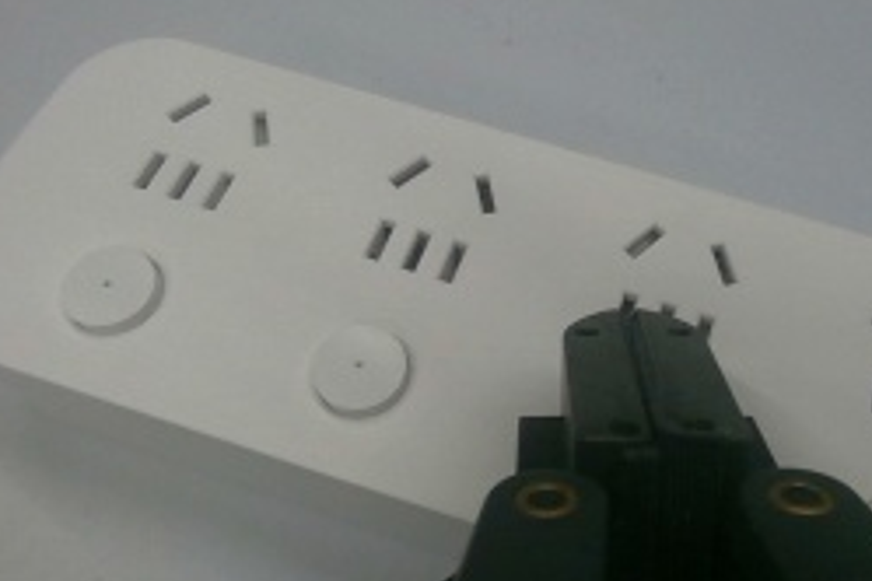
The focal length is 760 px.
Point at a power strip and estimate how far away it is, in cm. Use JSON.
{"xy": [292, 264], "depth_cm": 12.1}
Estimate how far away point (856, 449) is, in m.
0.113
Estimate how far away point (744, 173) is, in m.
0.173
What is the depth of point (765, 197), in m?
0.171
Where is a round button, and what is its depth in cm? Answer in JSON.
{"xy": [113, 285], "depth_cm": 11.5}
